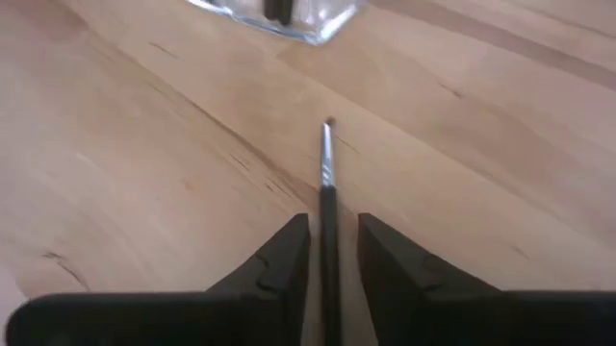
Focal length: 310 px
**In a straight line, how far is the slim brush at pixel (326,173) from the fingertips? No need to be exact. Tell me briefly.**
Measured at the fingertips, my distance to the slim brush at pixel (326,173) is 2 cm.

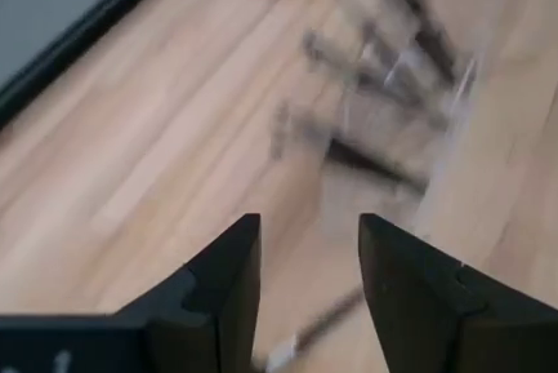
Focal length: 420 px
**In a straight line, how far is the lone brush at pixel (308,329) from the fingertips? No need to be exact. Tell me briefly.**
Measured at the fingertips, my distance to the lone brush at pixel (308,329) is 16 cm.

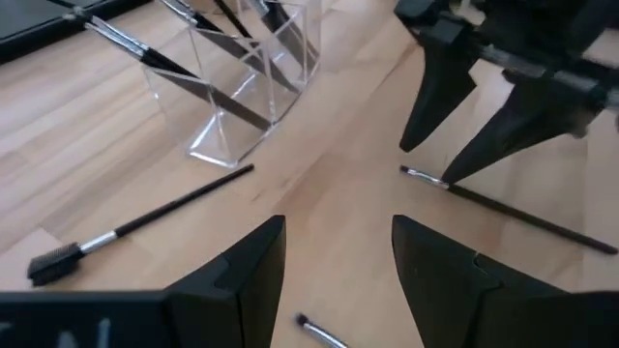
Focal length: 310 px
**In a straight line, how far is the spoolie brush at pixel (135,227) from the fingertips? No need to be exact. Tell me briefly.**
Measured at the fingertips, my distance to the spoolie brush at pixel (135,227) is 17 cm.

